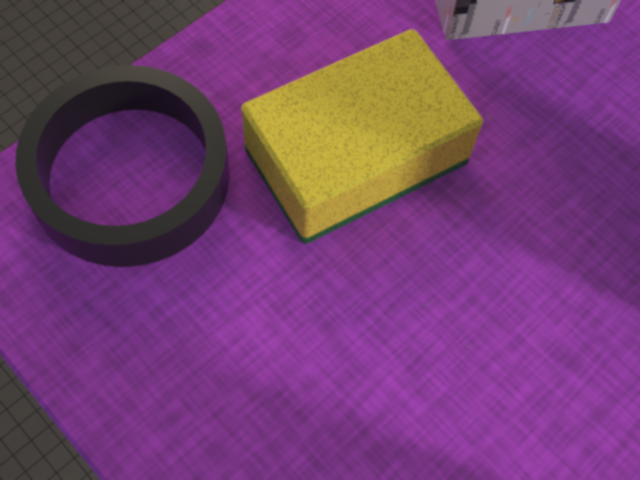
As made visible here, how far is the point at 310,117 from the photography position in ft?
1.261

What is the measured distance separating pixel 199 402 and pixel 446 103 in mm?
171

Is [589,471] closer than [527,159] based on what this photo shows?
Yes

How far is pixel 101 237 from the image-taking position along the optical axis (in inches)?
14.63

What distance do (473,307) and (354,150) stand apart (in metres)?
0.089

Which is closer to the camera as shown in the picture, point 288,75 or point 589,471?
point 589,471

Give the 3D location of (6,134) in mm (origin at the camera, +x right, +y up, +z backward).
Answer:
(-506, 170, -1394)

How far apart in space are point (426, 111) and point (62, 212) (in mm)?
167

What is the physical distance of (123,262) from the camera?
387mm

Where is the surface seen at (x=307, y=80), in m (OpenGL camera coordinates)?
(-0.006, 0.072, -0.393)

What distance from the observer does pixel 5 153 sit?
0.415m

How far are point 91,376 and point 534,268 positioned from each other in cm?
20.4

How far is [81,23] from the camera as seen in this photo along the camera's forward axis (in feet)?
4.903

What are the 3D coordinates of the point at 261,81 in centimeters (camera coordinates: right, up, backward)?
(-3.0, 8.0, -43.8)

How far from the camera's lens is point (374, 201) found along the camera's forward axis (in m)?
0.398

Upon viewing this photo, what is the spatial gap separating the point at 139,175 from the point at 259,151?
6.3cm

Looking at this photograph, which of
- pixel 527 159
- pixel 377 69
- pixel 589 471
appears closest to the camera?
pixel 589 471

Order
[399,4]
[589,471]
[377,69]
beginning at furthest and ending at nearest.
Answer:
1. [399,4]
2. [377,69]
3. [589,471]

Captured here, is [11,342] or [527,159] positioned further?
[527,159]

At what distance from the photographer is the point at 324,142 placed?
1.244ft

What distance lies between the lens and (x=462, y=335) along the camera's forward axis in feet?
1.258

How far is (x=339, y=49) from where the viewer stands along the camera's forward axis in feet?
1.472

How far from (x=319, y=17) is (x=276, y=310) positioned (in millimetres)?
166
